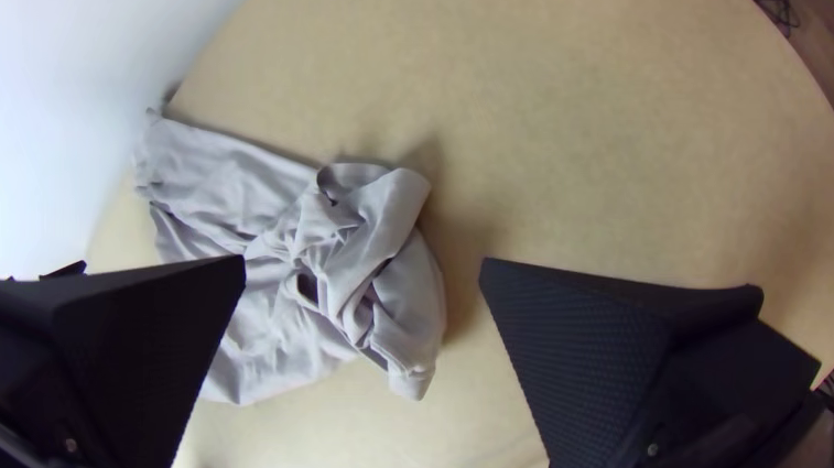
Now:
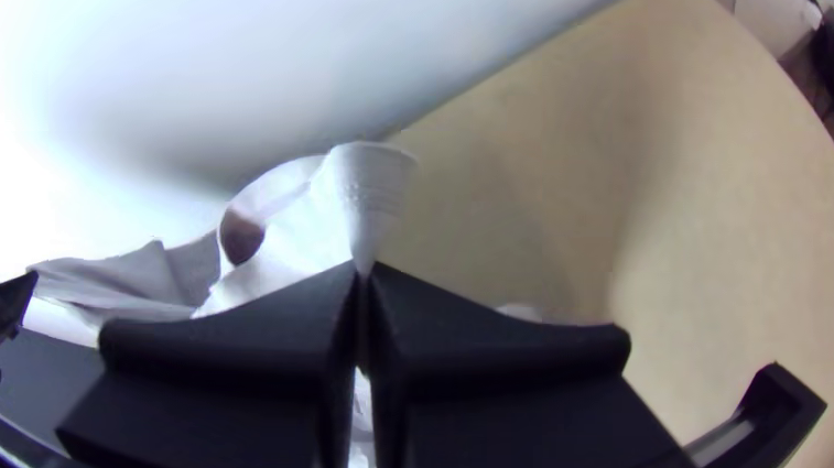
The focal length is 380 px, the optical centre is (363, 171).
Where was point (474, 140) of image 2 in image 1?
[276, 1]
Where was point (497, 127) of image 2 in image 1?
out of view
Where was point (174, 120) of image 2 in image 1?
[60, 64]
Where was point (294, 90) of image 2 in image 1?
[140, 11]
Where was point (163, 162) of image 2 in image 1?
[62, 104]
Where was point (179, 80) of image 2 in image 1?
[55, 30]
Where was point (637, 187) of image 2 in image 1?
out of view
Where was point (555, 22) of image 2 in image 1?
out of view
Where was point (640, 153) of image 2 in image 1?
out of view
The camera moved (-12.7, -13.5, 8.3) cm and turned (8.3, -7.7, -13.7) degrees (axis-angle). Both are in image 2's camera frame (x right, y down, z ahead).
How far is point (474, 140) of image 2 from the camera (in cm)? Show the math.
Same point in image 1: (276, 1)
Lens distortion: too large to triangulate
Depth by eye ≈ 41.1 cm
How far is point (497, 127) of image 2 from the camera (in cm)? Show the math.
Same point in image 1: out of view, so can't triangulate
Depth by eye ≈ 39.9 cm
